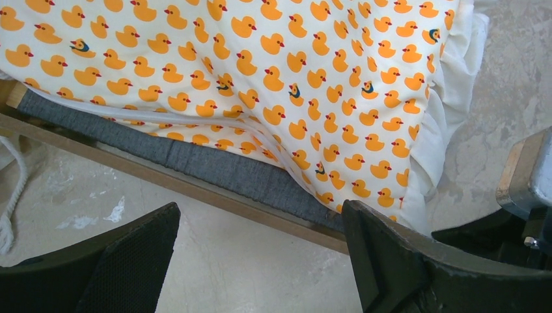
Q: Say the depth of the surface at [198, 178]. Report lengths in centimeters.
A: About 25.2cm.
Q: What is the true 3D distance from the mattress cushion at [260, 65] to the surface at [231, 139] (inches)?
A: About 3.3in.
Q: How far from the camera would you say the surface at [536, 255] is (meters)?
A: About 0.150m.
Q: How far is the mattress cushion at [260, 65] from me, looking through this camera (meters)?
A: About 0.192m.
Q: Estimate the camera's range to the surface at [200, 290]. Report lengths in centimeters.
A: About 31.3cm.
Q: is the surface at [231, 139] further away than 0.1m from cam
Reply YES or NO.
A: YES.
